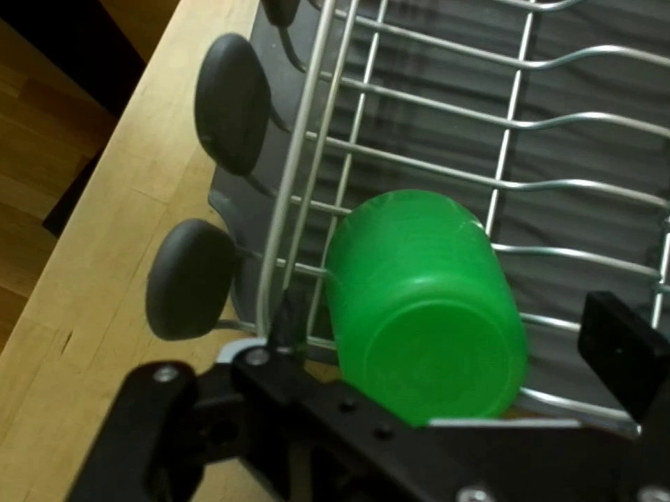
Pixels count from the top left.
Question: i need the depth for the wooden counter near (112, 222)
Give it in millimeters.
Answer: 282 mm

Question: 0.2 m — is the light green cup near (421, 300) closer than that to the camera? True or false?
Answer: True

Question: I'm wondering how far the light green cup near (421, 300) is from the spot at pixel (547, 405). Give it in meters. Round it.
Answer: 0.13 m

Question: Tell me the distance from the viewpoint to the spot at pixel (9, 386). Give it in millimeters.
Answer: 273 mm

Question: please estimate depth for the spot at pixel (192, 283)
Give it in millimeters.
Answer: 158 mm

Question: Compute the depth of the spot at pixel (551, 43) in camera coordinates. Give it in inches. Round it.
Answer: 10 in

